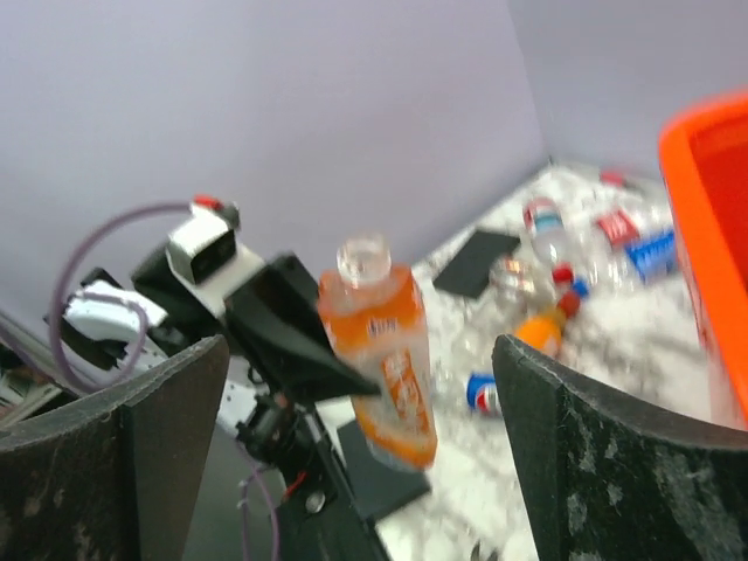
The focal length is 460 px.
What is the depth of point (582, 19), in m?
0.754
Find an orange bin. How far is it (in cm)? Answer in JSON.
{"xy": [705, 140], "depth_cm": 32.3}
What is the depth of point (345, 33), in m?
0.764
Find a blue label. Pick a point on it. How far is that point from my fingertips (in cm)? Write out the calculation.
Where the fingertips would meet: pixel (359, 344), depth ≈ 14.9 cm
Blue label: pixel (652, 256), depth ≈ 67.8 cm
Ahead = object depth − fingertip depth = 67.8 − 14.9 = 52.9 cm
Right of the fingertips ≈ 41.7 cm
Down from the fingertips ≈ -6.0 cm
Distance = √(ahead² + right² + down²) = √(52.9² + 41.7² + (-6.0)²) = 67.6 cm
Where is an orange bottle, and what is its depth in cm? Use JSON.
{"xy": [369, 306], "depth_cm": 27.1}
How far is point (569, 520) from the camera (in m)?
0.090
